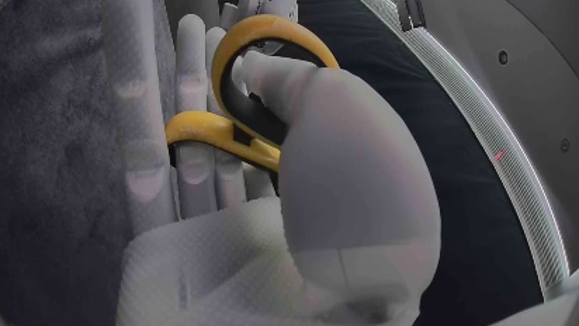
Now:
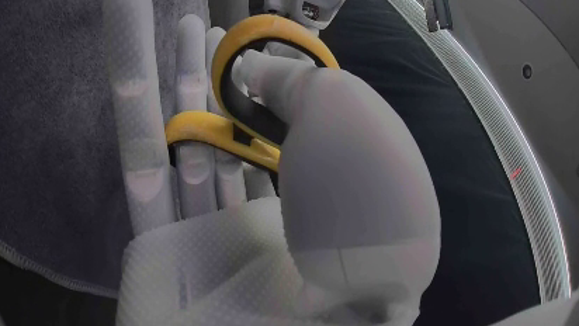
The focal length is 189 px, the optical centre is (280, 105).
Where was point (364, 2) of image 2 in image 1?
[339, 5]
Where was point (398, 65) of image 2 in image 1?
[374, 65]
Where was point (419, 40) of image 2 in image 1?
[394, 38]
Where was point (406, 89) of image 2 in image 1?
[384, 88]
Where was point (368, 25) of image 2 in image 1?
[343, 28]
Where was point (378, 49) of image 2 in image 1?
[354, 51]
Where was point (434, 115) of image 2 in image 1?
[414, 111]
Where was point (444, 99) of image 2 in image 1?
[422, 93]
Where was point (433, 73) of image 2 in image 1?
[410, 69]
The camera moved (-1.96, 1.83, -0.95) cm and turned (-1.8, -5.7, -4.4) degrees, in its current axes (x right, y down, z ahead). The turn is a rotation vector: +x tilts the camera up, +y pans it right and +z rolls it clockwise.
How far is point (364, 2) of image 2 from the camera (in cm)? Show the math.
Match in image 1: (339, 5)
Lens distortion: too large to triangulate
Estimated depth ≈ 180.4 cm
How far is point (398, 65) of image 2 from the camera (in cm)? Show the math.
Match in image 1: (374, 65)
Lens distortion: too large to triangulate
Estimated depth ≈ 125.2 cm
